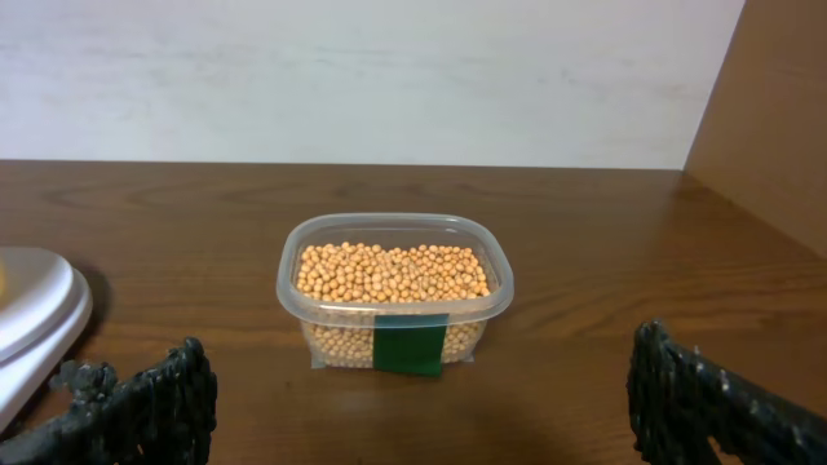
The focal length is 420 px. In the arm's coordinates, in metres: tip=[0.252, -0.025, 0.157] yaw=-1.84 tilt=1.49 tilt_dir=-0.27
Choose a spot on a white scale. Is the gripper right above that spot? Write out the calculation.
White scale: at (47, 296)
Where the gripper would land: below the picture
Error right in the picture ≈ -0.247 m
Error up in the picture ≈ 0.163 m
Picture right, in the arm's axes = (cos(yaw), sin(yaw)) = (cos(-1.84), sin(-1.84)) = (-0.266, -0.964)
Picture up, in the arm's axes = (-sin(yaw), cos(yaw)) = (0.964, -0.266)
Move = error right × picture right + error up × picture up = -0.247 × (-0.266, -0.964) + 0.163 × (0.964, -0.266) = (0.223, 0.195) m
Target = tip + move = (0.252, -0.025) + (0.223, 0.195) = (0.475, 0.170) m
Distance to move = √(0.223² + 0.195²) = 0.296 m
Lined up (within 0.02 m)? 0.296 ≥ 0.02, so no
